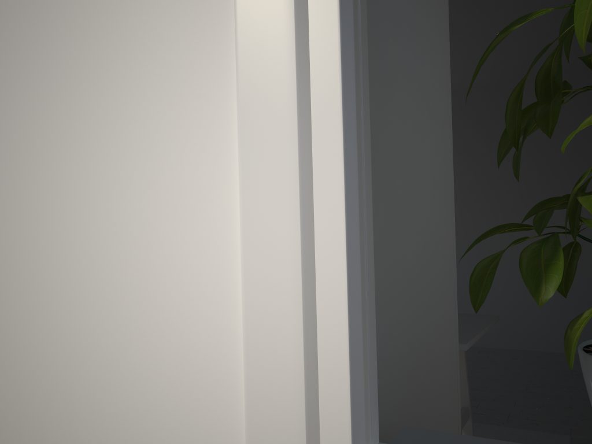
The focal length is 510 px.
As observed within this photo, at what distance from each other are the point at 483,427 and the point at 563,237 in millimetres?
2567

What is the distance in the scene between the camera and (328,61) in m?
0.27

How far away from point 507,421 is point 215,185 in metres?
3.09

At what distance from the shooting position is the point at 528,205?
15.8 feet

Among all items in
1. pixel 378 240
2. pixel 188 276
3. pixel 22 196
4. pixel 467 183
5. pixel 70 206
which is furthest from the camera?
pixel 467 183

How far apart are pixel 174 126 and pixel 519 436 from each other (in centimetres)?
287

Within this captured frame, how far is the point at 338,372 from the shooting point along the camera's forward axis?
0.27m

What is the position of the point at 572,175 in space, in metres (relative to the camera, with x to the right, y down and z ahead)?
(2.50, -0.60, 4.65)

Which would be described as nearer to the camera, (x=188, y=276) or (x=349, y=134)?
(x=349, y=134)

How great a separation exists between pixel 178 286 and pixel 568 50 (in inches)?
15.5

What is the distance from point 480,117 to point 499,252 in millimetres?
5073

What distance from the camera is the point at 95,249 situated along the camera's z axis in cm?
37

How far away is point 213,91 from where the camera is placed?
320 millimetres

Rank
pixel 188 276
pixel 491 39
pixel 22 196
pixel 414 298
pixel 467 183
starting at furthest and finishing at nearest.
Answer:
pixel 467 183 → pixel 491 39 → pixel 414 298 → pixel 22 196 → pixel 188 276

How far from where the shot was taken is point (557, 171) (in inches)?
185

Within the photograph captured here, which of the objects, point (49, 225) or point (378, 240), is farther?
point (378, 240)

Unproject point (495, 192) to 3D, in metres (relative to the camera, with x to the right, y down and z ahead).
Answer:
(1.93, -0.48, 4.97)

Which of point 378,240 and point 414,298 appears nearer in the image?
point 378,240

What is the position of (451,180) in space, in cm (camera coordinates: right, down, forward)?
(28, -11, 93)

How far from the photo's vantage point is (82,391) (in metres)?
0.38

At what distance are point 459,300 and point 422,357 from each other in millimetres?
4662

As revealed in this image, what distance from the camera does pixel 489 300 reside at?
4999 mm

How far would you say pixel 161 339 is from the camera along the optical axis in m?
0.34
